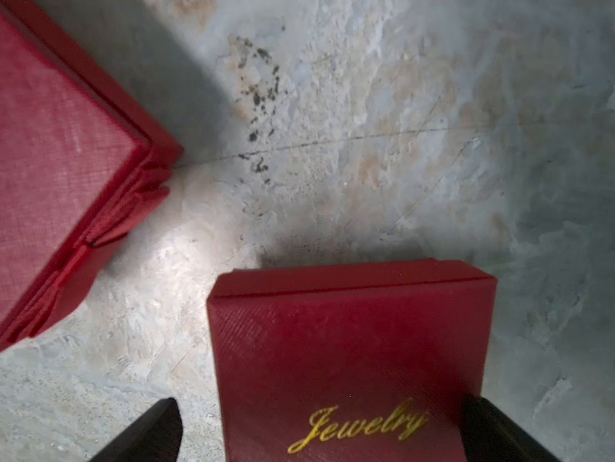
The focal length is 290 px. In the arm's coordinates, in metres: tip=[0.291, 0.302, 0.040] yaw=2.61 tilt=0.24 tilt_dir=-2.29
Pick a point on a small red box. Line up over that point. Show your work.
Small red box: pixel (345, 374)
Where the gripper would land: (316, 415)
Gap right in the image ≈ 0.009 m
Gap up in the image ≈ 0.017 m
Image right, in the arm's axes = (cos(yaw), sin(yaw)) = (cos(2.61), sin(2.61)) = (-0.862, 0.507)
Image up, in the arm's axes = (-sin(yaw), cos(yaw)) = (-0.507, -0.862)
Move = gap right × image right + gap up × image up = 0.009 × (-0.862, 0.507) + 0.017 × (-0.507, -0.862) = (-0.016, -0.010) m
Target = tip + move = (0.291, 0.302) + (-0.016, -0.010) = (0.275, 0.292) m
Distance to move = √((-0.016)² + (-0.010)²) = 0.019 m
Lined up already (within 0.02 m)? 0.019 < 0.02, so yes
